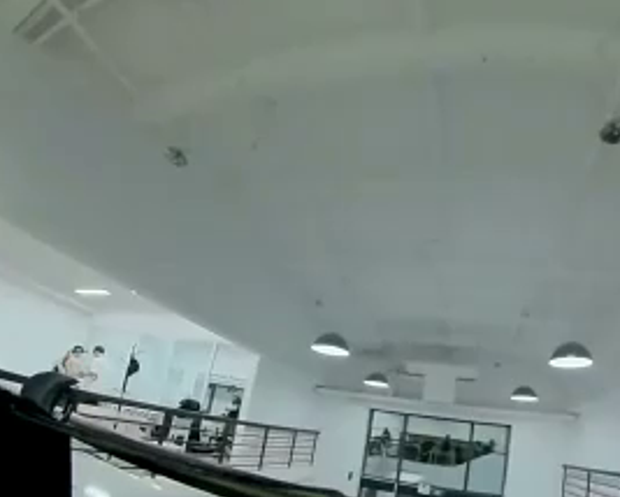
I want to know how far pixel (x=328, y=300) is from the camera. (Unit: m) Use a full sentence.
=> In this image, the depth of pixel (x=328, y=300) is roughly 5.32 m.
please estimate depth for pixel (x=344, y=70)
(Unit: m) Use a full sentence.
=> Pixel (x=344, y=70) sits 2.52 m from the camera.
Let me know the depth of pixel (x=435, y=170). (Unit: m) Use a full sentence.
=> Judging by eye, pixel (x=435, y=170) is 3.00 m from the camera.
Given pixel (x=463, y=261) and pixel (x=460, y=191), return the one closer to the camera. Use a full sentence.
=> In the comparison between pixel (x=463, y=261) and pixel (x=460, y=191), the closer to the camera is pixel (x=460, y=191).
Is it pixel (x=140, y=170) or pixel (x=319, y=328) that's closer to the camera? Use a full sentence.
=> Of pixel (x=140, y=170) and pixel (x=319, y=328), the one in front from the camera's view is pixel (x=140, y=170).
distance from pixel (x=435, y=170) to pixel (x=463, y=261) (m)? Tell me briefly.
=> Straight-line distance, pixel (x=435, y=170) to pixel (x=463, y=261): 1.32 m.
